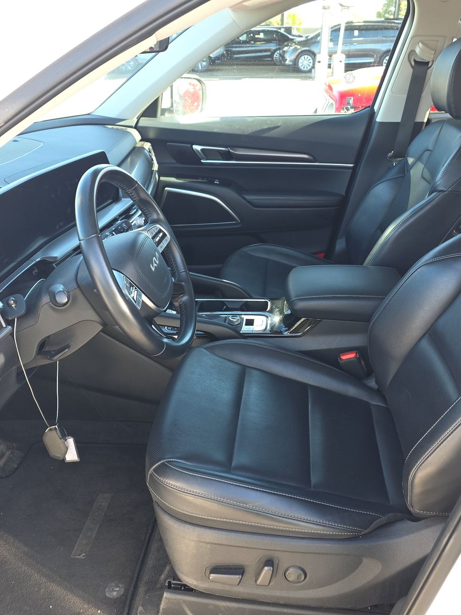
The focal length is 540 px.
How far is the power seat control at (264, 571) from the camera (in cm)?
96.5
